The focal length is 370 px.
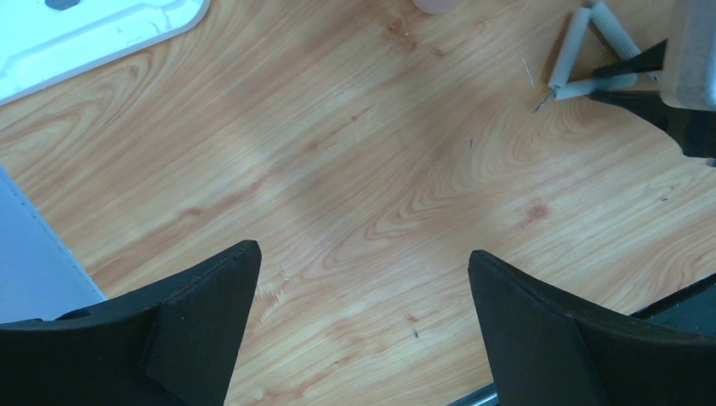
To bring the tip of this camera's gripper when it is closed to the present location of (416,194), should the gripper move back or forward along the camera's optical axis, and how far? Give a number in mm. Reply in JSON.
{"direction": "forward", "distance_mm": 134}

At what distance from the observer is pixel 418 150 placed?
27.6 centimetres

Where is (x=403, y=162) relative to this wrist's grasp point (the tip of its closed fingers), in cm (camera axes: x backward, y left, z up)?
(-12.9, -3.0, 5.2)

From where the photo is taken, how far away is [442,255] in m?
0.292

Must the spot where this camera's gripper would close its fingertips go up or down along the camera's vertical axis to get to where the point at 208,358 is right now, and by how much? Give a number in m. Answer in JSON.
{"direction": "down", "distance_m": 0.025}

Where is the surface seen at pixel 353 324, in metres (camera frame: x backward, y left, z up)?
(-0.307, 0.009, -0.099)

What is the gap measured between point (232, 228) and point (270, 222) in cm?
3.2

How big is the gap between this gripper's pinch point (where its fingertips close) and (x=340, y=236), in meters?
0.144

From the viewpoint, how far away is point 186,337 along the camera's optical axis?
0.090 metres

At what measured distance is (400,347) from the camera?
0.309 metres

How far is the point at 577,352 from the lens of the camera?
72mm

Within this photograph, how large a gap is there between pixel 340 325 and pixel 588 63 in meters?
0.275

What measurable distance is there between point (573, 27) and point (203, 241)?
319 mm

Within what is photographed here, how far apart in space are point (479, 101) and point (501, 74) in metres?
0.024

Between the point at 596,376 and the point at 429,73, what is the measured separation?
23.6 cm

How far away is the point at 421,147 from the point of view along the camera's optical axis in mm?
276

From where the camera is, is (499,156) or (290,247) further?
(290,247)

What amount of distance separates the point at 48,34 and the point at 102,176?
10.7cm

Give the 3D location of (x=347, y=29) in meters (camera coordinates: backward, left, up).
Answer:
(-0.261, 0.012, 0.128)

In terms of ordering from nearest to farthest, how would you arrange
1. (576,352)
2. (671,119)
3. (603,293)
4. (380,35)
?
(576,352), (671,119), (380,35), (603,293)

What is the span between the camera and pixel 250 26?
0.865 feet

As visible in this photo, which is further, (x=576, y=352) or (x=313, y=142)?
(x=313, y=142)

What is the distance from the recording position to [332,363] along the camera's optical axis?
316mm

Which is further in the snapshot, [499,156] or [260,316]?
[260,316]

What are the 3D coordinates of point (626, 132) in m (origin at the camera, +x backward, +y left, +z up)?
(-0.267, -0.194, 0.055)

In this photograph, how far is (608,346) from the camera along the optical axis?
0.208 ft

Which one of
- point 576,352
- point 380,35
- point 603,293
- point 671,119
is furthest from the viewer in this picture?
point 603,293
